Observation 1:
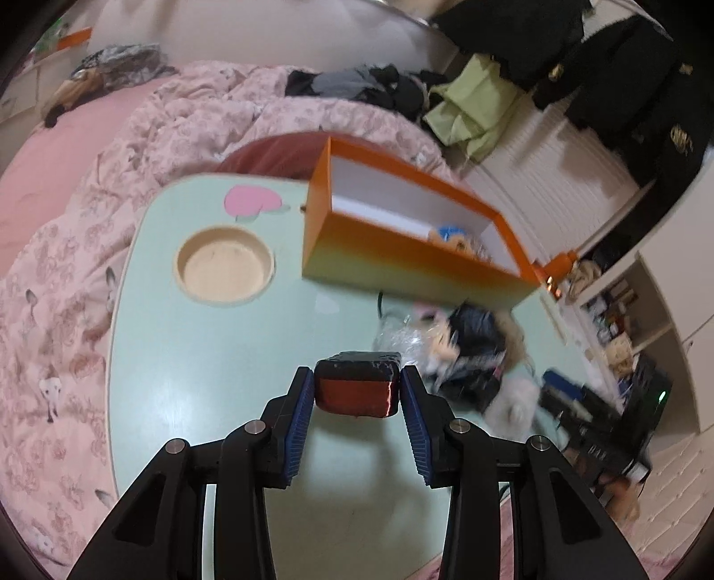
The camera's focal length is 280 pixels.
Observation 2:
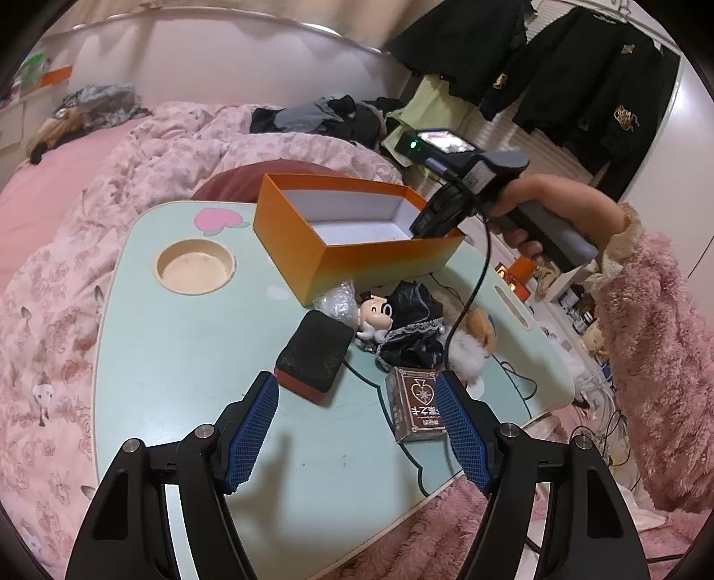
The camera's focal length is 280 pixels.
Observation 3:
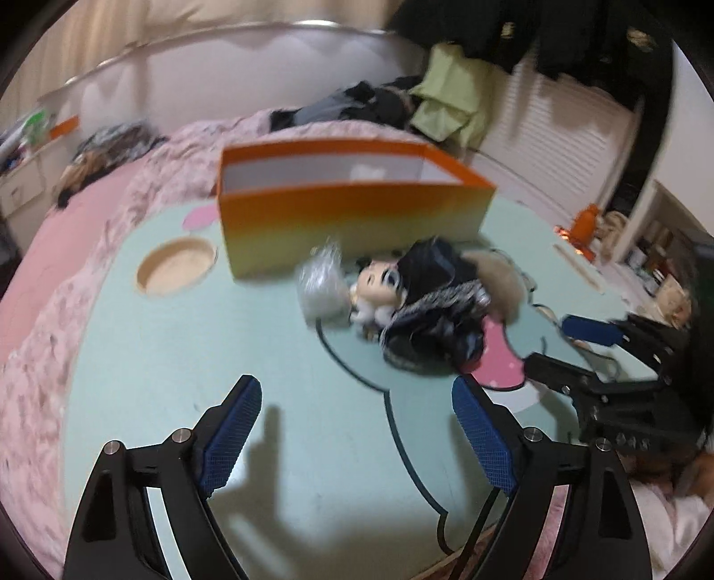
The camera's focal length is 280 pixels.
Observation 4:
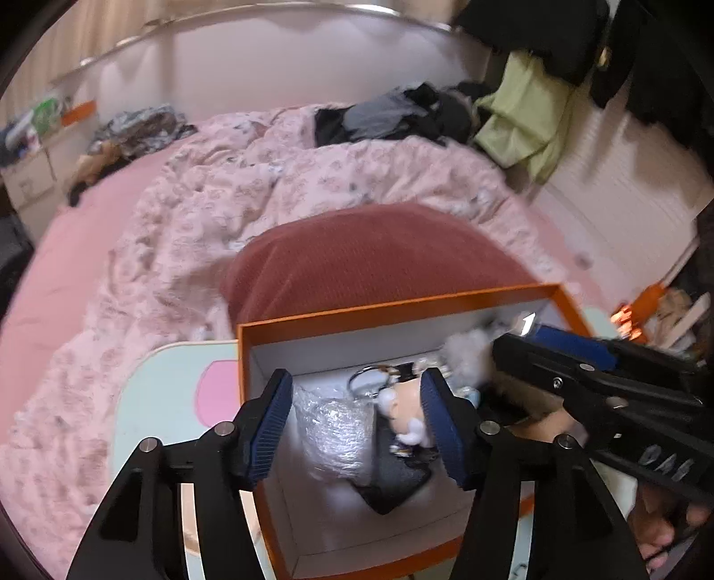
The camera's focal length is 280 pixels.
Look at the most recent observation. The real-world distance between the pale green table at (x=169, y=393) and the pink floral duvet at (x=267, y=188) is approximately 431 mm.
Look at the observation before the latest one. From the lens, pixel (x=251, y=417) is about 97 mm away.
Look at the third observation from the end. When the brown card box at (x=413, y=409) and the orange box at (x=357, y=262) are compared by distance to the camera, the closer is the brown card box.
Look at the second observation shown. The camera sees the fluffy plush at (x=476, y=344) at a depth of 249 mm.
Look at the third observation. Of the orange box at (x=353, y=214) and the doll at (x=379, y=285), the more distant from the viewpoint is the orange box.
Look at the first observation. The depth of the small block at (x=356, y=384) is 107 mm.
